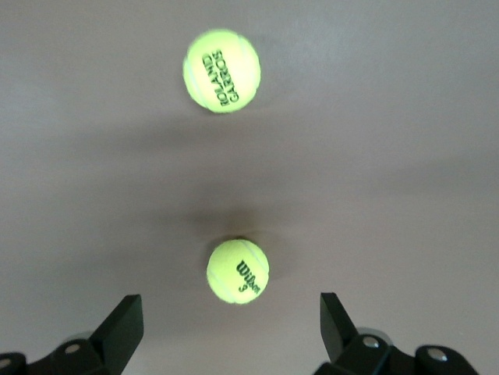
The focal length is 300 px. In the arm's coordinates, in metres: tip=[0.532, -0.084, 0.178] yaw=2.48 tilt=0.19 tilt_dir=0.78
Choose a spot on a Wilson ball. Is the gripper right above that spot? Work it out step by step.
Wilson ball: at (238, 271)
Where the gripper would land: (243, 194)
Error right in the picture ~ -0.005 m
Error up in the picture ~ -0.062 m
Picture right, in the arm's axes = (cos(yaw), sin(yaw)) = (cos(2.48), sin(2.48)) = (-0.789, 0.614)
Picture up, in the arm's axes = (-sin(yaw), cos(yaw)) = (-0.614, -0.789)
Move = error right * picture right + error up * picture up = -0.005 * (-0.789, 0.614) + (-0.062) * (-0.614, -0.789) = (0.042, 0.046) m
Goal = tip + move = (0.532, -0.084) + (0.042, 0.046) = (0.574, -0.038) m
Length of the move = sqrt(0.042**2 + 0.046**2) = 0.062 m
Lined up (within 0.02 m)? 0.062 >= 0.02, so no
